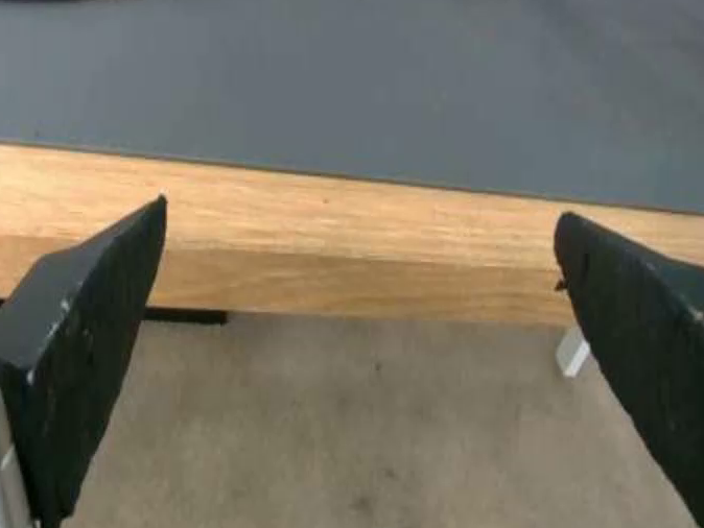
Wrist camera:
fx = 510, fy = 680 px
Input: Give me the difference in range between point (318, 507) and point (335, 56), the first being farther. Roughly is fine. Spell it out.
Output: twenty-three inches
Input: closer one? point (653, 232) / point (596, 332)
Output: point (596, 332)
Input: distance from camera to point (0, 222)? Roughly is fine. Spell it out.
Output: six inches
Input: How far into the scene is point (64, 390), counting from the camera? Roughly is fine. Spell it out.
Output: three inches
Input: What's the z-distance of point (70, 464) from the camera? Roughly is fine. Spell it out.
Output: three inches
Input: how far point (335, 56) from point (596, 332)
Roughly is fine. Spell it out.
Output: six inches
